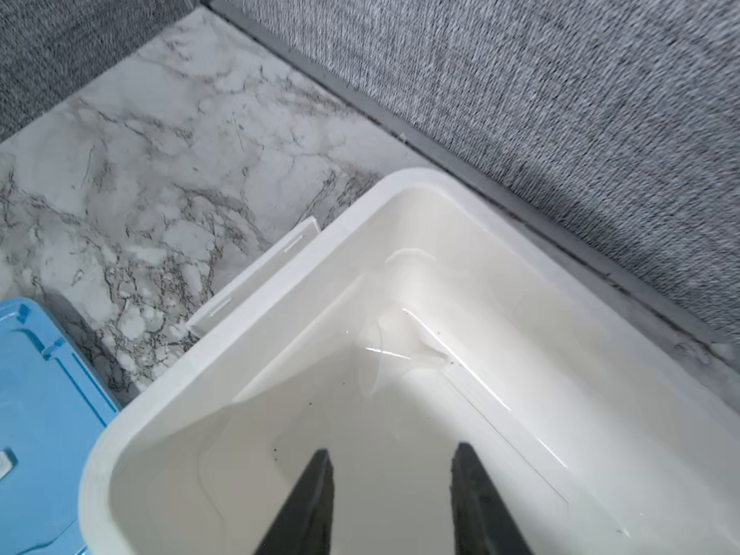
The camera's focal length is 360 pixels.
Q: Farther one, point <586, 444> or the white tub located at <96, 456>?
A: point <586, 444>
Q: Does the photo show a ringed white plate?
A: no
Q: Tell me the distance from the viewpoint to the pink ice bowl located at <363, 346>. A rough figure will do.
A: This image doesn't seem to have a pink ice bowl in it.
